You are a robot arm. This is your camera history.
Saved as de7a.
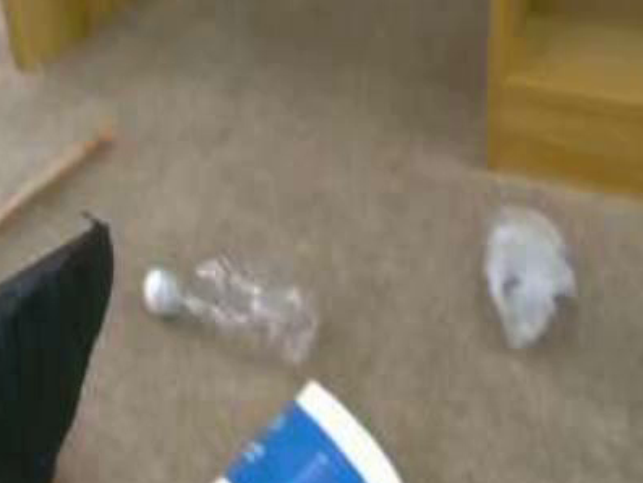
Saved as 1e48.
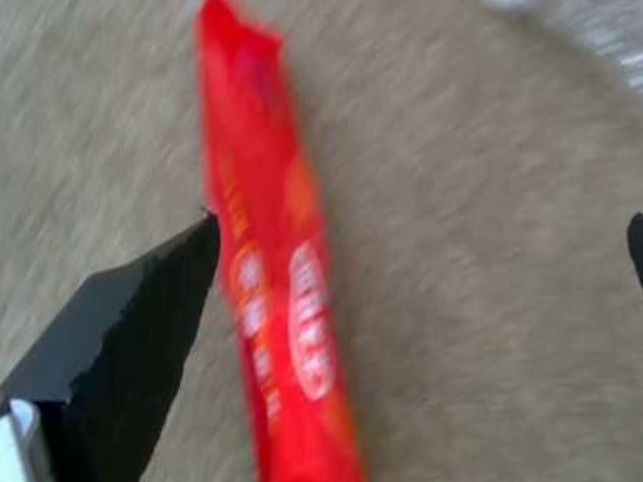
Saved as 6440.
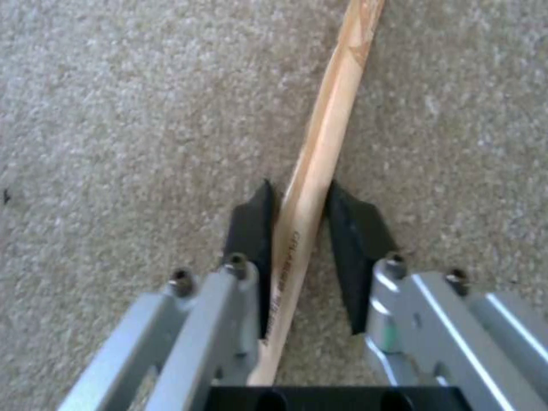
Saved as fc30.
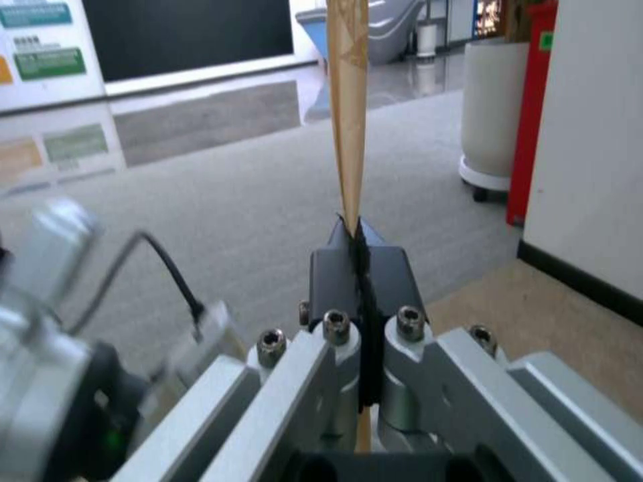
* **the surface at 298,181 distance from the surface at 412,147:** 722 mm
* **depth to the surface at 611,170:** 777 mm
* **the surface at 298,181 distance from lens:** 1724 mm
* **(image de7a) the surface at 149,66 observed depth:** 1119 mm
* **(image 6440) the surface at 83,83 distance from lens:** 133 mm
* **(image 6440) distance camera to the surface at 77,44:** 135 mm
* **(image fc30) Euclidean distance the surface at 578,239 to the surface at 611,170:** 165 mm
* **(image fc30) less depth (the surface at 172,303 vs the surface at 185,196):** the surface at 172,303
